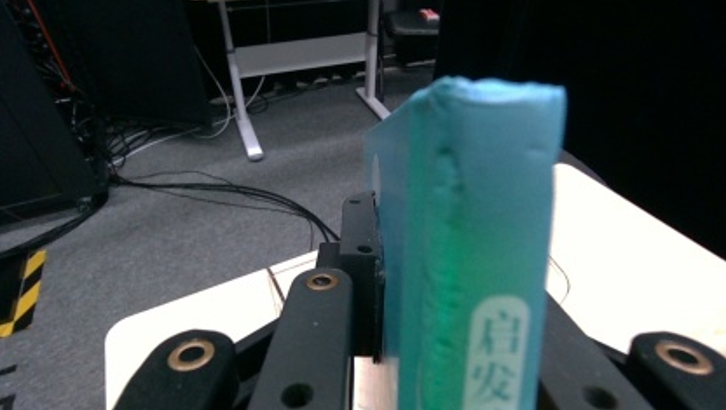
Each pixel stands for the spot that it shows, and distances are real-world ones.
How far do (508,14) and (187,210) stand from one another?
154.3cm

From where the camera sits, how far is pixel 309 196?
163.3 centimetres

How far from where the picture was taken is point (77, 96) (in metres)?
1.674

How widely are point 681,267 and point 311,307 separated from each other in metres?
0.667

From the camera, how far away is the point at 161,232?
1.445m

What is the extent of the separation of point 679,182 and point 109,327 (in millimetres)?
1750

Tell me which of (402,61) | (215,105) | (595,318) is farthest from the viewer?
(402,61)

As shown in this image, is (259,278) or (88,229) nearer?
(259,278)

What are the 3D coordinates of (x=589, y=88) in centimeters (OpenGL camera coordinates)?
(81.3, 42.1, -135.6)

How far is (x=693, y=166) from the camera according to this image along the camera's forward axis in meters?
1.055

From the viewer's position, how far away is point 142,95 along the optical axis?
179.3 cm

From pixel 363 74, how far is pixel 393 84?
0.247 meters

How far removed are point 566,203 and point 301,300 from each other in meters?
0.676

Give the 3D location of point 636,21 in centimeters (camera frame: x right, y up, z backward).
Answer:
(84.5, 56.7, -116.5)

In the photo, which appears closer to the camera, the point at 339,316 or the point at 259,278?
the point at 339,316

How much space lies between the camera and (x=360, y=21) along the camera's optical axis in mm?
2078

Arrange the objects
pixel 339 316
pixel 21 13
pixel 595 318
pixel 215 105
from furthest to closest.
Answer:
pixel 215 105 > pixel 21 13 > pixel 595 318 > pixel 339 316

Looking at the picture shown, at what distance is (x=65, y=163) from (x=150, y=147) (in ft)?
1.637

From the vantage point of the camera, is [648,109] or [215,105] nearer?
[648,109]

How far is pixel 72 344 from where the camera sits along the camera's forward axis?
109.7cm

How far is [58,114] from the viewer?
1298 millimetres

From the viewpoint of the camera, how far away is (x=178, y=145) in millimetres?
1895

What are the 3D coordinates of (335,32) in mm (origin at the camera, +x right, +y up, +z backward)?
(-148, 940, -2053)
